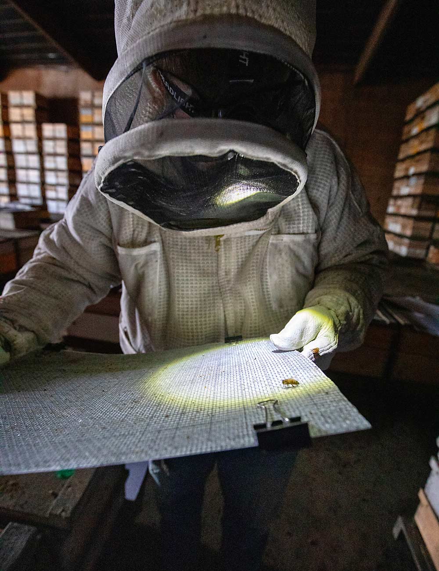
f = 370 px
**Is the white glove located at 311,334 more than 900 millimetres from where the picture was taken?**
no

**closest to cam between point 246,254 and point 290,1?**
Pretty sure it's point 290,1.

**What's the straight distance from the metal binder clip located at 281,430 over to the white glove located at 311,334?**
It comes to 189 millimetres.

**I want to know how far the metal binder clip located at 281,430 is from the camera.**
Somewhere near 339 millimetres.

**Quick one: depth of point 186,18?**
Maybe 363 millimetres.

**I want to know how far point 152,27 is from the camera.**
About 376 millimetres.

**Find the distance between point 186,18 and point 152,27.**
Around 38 millimetres, point to point.

